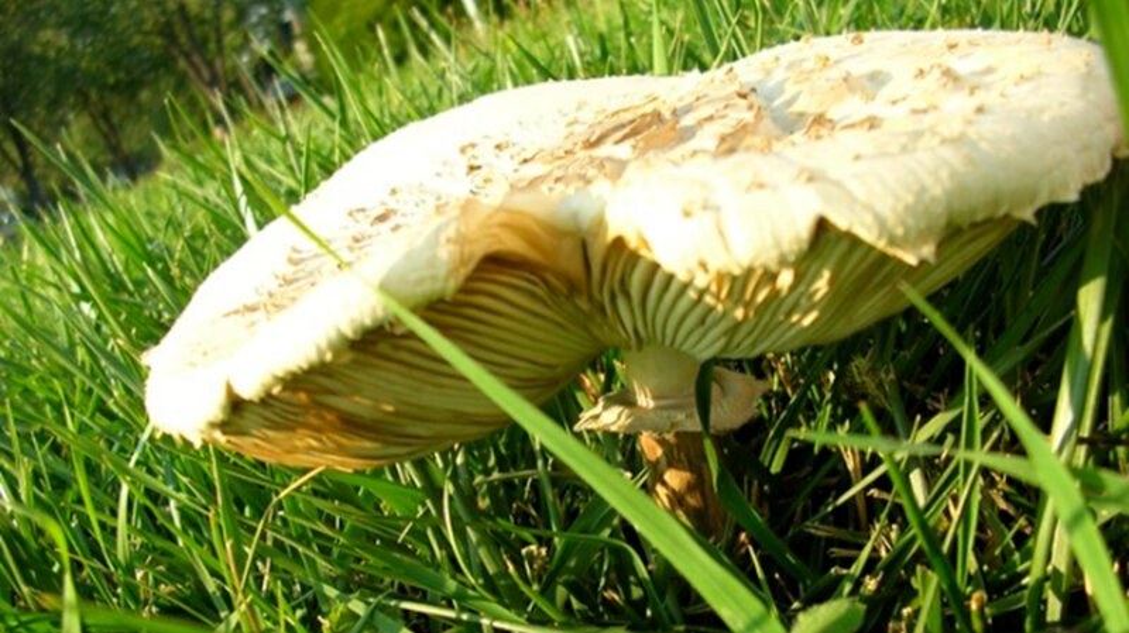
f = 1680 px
the mushroom stem at (675, 426) camera depth: 313 millimeters.
